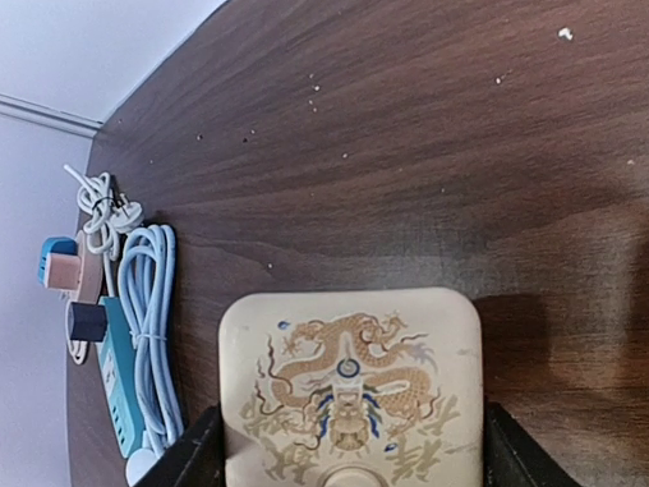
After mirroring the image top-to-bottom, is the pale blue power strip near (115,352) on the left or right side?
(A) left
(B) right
A
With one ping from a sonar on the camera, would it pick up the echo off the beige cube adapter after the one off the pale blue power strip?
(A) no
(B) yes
A
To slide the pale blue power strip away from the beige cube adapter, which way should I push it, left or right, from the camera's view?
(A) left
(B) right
A
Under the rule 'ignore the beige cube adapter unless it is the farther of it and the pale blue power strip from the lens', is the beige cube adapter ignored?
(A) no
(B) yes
B
